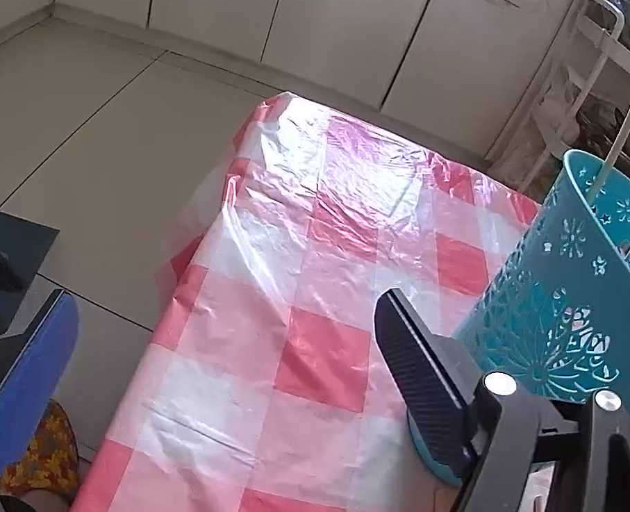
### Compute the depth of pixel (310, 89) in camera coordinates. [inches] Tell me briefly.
Relative to the camera, pixel (310, 89) sits at a depth of 47.5in.

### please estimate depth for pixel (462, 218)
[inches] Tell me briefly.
The camera is separated from pixel (462, 218) by 15.6in.

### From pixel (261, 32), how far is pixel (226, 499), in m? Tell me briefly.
From pixel (261, 32) to pixel (226, 499) it is 1.170m.

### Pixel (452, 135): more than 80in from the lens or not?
no

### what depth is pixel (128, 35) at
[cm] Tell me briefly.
From the lens, pixel (128, 35) is about 112.5cm away.

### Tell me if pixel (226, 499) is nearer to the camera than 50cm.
yes

